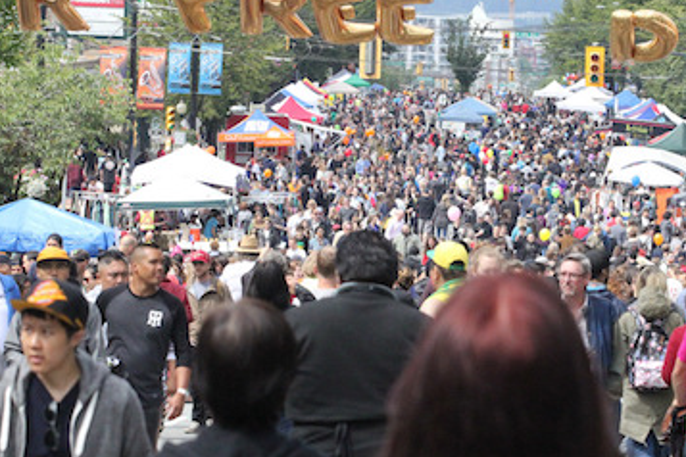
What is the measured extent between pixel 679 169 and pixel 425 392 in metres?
31.2

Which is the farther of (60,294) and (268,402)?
(60,294)

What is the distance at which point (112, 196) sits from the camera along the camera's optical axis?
2737cm

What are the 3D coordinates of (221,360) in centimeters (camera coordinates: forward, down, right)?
(343, 28, -26)

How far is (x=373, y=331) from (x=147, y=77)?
31274 millimetres

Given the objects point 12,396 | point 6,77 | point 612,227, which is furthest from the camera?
point 6,77

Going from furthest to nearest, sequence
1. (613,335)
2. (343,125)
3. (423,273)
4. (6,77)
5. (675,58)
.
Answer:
(343,125) > (675,58) > (6,77) > (423,273) > (613,335)

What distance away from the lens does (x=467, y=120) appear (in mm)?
59610

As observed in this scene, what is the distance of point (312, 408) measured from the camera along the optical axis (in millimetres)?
5474

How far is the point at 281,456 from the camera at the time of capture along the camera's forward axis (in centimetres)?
334

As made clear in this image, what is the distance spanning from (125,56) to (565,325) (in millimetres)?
41985

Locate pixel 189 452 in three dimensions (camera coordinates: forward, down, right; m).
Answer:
(3.33, 0.46, -0.32)

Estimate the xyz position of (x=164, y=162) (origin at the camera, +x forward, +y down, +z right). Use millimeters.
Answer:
(26050, -1076, -2895)

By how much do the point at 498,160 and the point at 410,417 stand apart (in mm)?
53143

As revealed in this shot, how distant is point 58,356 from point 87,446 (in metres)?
0.33

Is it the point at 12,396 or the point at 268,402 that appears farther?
the point at 12,396

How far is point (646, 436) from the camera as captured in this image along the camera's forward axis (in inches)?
365

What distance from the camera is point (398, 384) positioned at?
219 centimetres

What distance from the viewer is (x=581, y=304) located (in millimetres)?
8888

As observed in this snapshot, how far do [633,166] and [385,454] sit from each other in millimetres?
31316

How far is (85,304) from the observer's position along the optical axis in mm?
5209

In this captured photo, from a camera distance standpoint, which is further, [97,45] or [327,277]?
[97,45]

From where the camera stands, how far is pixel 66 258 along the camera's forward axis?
8.84m
